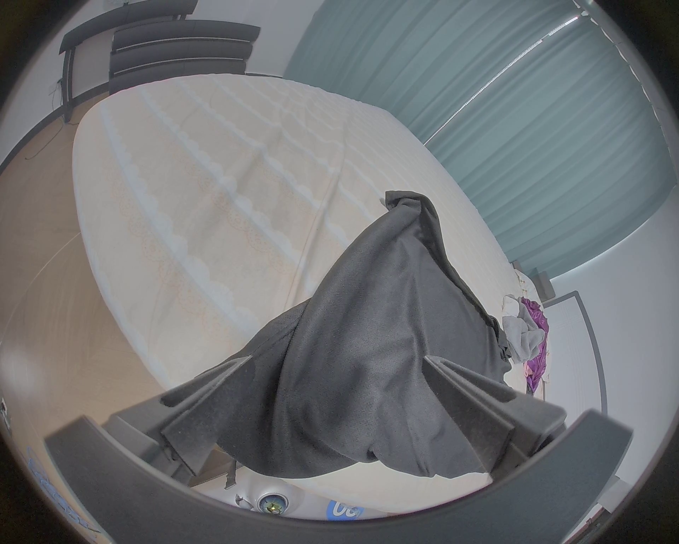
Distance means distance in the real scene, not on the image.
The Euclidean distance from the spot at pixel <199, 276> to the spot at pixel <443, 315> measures 315 millimeters.
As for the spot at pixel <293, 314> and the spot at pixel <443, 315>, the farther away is the spot at pixel <443, 315>.
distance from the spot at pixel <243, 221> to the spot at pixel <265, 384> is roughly 139 millimeters
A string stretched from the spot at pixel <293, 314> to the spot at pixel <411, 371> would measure 143 millimeters.
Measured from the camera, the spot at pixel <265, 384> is 109 millimeters away.
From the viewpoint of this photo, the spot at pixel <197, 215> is 134 millimeters away.
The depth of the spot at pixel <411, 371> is 179 millimeters.
